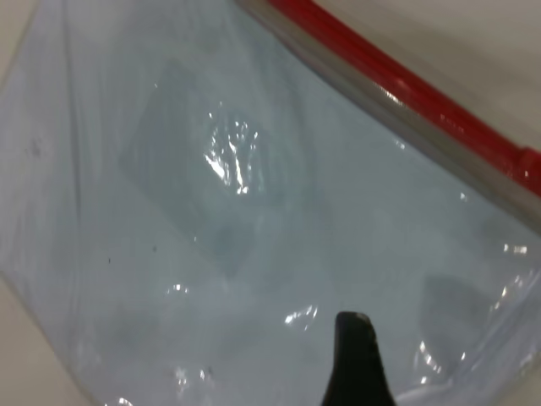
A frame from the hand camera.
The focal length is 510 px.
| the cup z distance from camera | no cup visible |
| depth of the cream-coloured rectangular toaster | cream-coloured rectangular toaster not found |
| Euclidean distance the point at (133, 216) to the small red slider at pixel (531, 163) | 19.3 centimetres |
